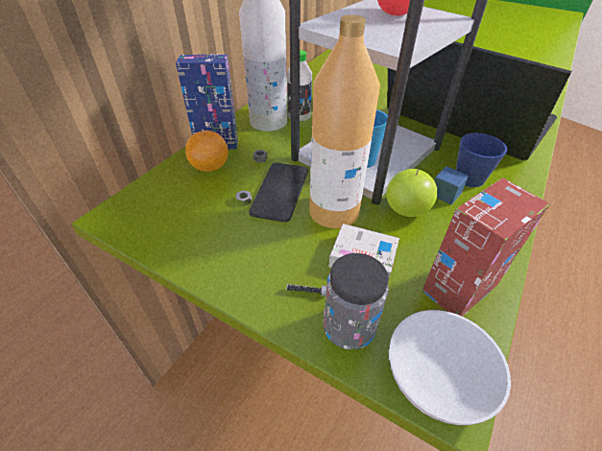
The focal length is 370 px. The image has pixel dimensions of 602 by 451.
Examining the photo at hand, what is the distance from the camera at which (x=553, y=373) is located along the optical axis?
4.345 ft

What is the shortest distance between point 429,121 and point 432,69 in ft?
0.442

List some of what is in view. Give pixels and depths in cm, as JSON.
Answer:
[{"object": "bowl", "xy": [449, 367], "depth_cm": 45.8}, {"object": "jar", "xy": [354, 299], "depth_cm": 39.8}, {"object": "box", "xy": [482, 245], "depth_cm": 41.8}]

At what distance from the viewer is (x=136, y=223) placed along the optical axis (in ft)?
2.084

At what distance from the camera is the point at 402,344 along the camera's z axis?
0.464 meters

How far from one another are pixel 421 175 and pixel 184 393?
1100 millimetres

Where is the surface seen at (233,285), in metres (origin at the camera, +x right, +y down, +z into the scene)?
(-0.099, 0.088, 0.546)

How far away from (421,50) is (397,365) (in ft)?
1.387

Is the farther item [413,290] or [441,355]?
[413,290]

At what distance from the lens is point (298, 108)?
68.3 centimetres

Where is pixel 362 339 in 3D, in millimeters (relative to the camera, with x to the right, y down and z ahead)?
(75, 139, 455)

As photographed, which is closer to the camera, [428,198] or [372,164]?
[428,198]

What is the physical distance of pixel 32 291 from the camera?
1550 mm

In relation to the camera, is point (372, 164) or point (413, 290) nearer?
point (413, 290)

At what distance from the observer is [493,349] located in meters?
0.439

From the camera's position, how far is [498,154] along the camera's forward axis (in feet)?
2.252

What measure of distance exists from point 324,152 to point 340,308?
0.230 metres

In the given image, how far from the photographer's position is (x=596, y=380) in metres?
1.309
